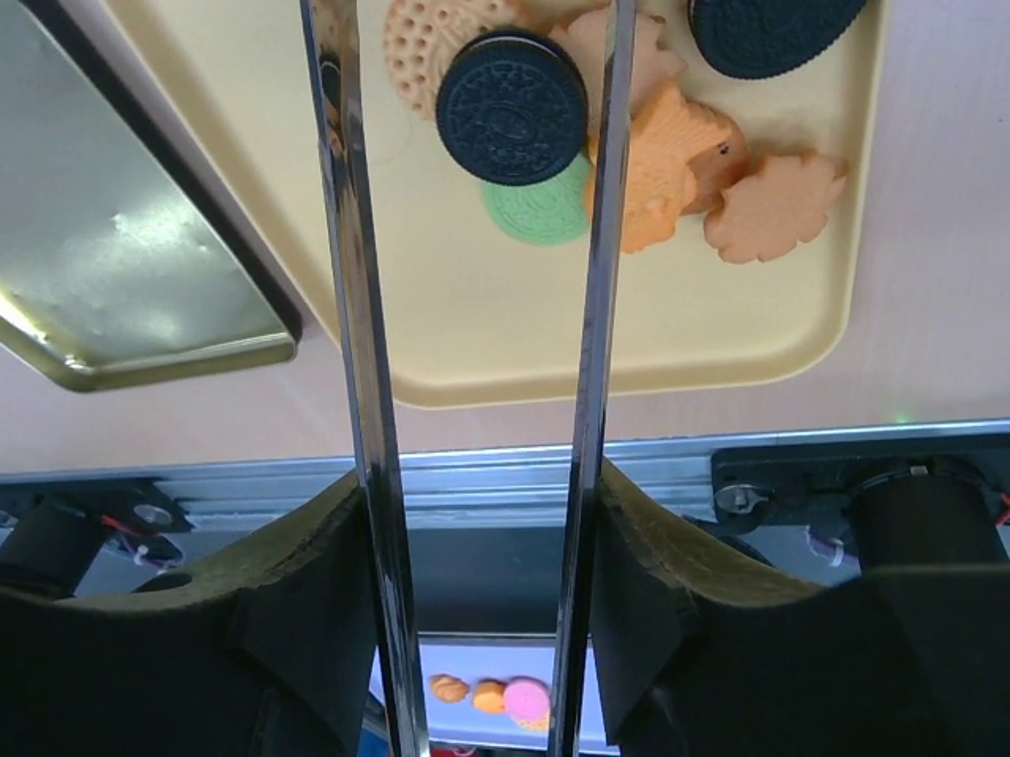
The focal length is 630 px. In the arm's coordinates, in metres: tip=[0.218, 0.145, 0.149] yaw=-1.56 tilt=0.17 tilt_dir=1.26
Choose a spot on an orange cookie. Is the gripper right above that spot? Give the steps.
Orange cookie: pixel (774, 212)
Going straight down, the gripper lands at: (543, 205)
Gap right in the image ≈ 0.077 m
Gap up in the image ≈ 0.009 m
Image right, in the arm's axes = (cos(yaw), sin(yaw)) = (cos(-1.56), sin(-1.56)) = (0.011, -1.000)
Image up, in the arm's axes = (-sin(yaw), cos(yaw)) = (1.000, 0.011)
Move = gap right * image right + gap up * image up = 0.077 * (0.011, -1.000) + 0.009 * (1.000, 0.011) = (0.010, -0.077) m
Target = tip + move = (0.218, 0.145) + (0.010, -0.077) = (0.228, 0.068) m
Length of the move = sqrt(0.010^2 + (-0.077)^2) = 0.078 m
Lined up (within 0.02 m)? 0.078 >= 0.02, so no
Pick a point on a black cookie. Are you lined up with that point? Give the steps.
Black cookie: pixel (510, 106)
Going straight down, the gripper lands at: (543, 205)
Gap right in the image ≈ -0.009 m
Gap up in the image ≈ 0.044 m
Image right, in the arm's axes = (cos(yaw), sin(yaw)) = (cos(-1.56), sin(-1.56)) = (0.011, -1.000)
Image up, in the arm's axes = (-sin(yaw), cos(yaw)) = (1.000, 0.011)
Move = gap right * image right + gap up * image up = -0.009 * (0.011, -1.000) + 0.044 * (1.000, 0.011) = (0.044, 0.009) m
Target = tip + move = (0.218, 0.145) + (0.044, 0.009) = (0.262, 0.154) m
Length of the move = sqrt(0.044^2 + 0.009^2) = 0.045 m
Lined up (within 0.02 m)? 0.045 >= 0.02, so no
